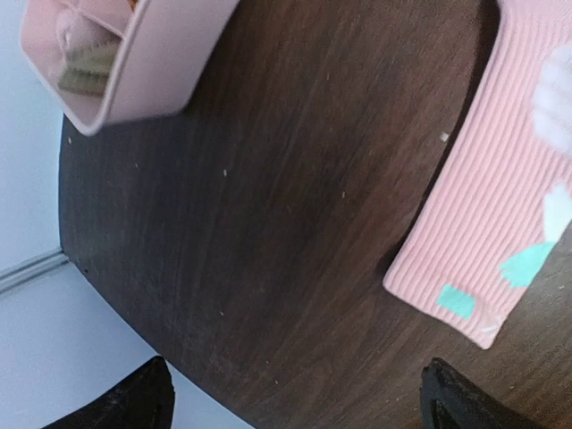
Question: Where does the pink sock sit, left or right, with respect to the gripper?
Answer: right

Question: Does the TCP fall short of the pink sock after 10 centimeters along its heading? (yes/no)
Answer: no

